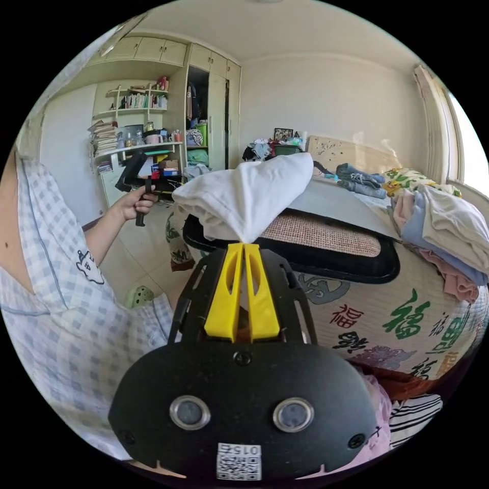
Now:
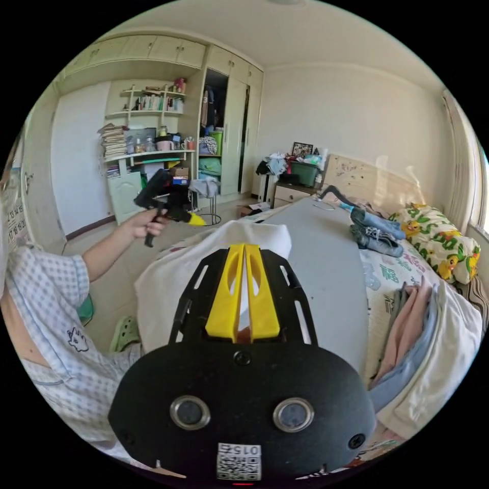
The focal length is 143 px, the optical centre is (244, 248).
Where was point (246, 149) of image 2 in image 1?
[230, 138]
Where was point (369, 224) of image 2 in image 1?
[352, 171]
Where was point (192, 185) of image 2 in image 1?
[185, 172]
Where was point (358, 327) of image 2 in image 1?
[366, 209]
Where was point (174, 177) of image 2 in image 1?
[164, 169]
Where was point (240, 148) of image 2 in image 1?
[224, 138]
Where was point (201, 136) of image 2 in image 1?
[188, 128]
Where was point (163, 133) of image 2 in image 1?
[150, 128]
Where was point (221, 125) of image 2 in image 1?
[205, 118]
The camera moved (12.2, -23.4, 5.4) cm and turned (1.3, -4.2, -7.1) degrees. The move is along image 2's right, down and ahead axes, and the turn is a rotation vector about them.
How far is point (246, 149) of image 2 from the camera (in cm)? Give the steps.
Match in image 1: (230, 138)
Lens distortion: too large to triangulate
Estimated depth ≈ 233.2 cm
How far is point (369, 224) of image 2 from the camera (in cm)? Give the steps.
Match in image 1: (352, 171)
Lens distortion: too large to triangulate
Estimated depth ≈ 52.7 cm
